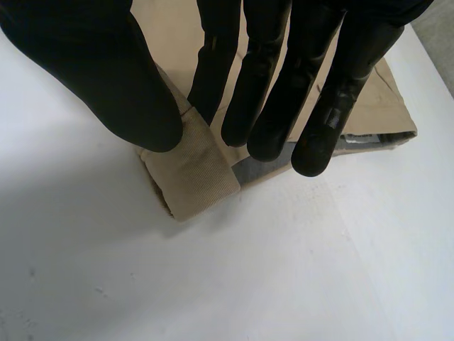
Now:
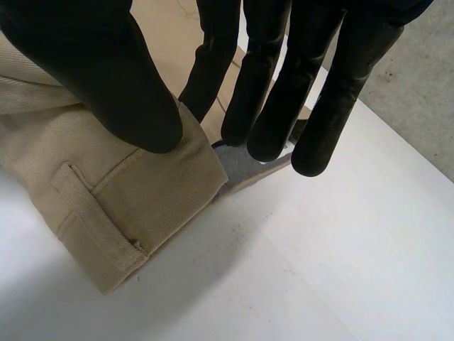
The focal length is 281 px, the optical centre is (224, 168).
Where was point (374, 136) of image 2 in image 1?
out of view
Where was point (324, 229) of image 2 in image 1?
[385, 215]
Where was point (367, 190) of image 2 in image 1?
[434, 196]
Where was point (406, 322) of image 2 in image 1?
[429, 316]
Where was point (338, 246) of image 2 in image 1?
[392, 234]
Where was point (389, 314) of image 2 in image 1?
[417, 303]
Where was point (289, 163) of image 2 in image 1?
[371, 147]
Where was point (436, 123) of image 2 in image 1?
out of view
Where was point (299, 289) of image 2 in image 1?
[350, 254]
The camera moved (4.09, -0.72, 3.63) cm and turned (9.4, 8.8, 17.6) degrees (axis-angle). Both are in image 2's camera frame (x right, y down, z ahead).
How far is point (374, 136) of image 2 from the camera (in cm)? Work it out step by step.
Same point in image 1: out of view, so can't triangulate
Estimated depth: about 52.2 cm
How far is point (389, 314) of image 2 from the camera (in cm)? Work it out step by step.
Same point in image 1: (417, 303)
Lens distortion: small
Without the rotation = (417, 303) rotated by (-9.4, -8.8, -17.6) degrees = (407, 287)
Shift in y = 287 - 314 = -27 px
Pixels from centre = 287 - 168 = 119 px
Depth = (focal length * move down - pixels from centre * move ahead) / shift = (281 * (-0.72) - 119 * 3.63) / (-27) = (-202.32 - 431.97) / (-27) = -634.29 / (-27) = 23.5 cm
